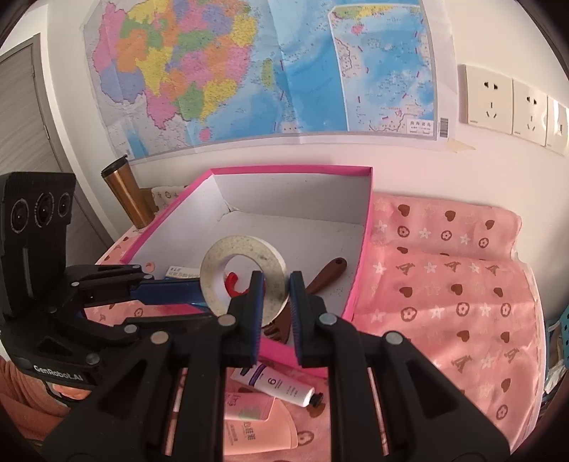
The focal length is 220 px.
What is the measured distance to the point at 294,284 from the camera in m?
0.11

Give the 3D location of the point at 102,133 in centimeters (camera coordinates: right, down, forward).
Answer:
(-66.3, -34.6, 58.9)

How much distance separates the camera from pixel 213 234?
0.41 m

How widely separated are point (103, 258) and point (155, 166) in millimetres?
299

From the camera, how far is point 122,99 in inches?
17.15

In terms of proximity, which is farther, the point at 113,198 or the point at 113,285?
the point at 113,198

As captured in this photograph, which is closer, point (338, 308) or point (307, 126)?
point (338, 308)

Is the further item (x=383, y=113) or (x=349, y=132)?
(x=349, y=132)

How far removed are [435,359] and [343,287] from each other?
15.2 centimetres

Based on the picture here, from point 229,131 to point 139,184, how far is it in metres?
0.49

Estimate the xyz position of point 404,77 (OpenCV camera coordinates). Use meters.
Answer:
(0.163, -0.187, 0.197)

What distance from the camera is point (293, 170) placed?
1.061 ft

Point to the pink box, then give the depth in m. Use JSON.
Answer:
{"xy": [363, 255], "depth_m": 0.182}

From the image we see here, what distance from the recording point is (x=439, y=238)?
0.28m

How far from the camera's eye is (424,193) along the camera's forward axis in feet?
0.93

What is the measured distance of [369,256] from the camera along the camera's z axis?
0.960ft

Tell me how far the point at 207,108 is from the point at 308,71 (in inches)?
8.04

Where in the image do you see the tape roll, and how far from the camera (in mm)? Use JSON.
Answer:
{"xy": [242, 275], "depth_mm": 321}

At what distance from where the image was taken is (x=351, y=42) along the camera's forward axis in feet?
0.65
